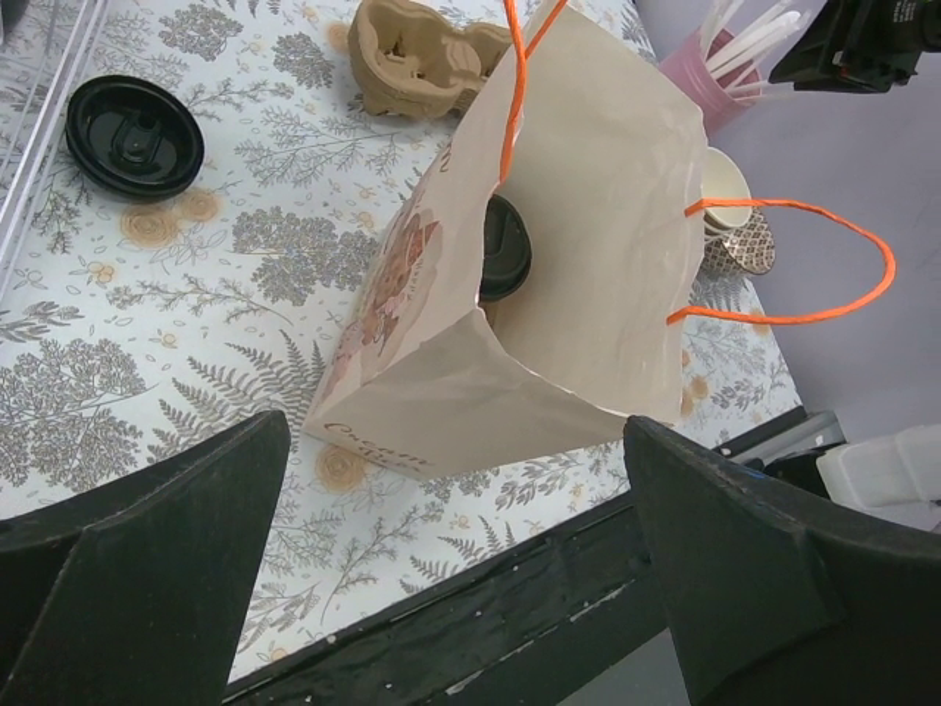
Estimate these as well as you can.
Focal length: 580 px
Q1. Determine the left-right offset of the black lid near column 133, row 136 from the fingertips. Tell me briefly.
A1. 24.7 cm to the left, roughly.

Q2. Distance from the jaw tips to the black lid near column 133, row 136 along the approach axis? Tell me briefly.
A2. 32.2 cm ahead.

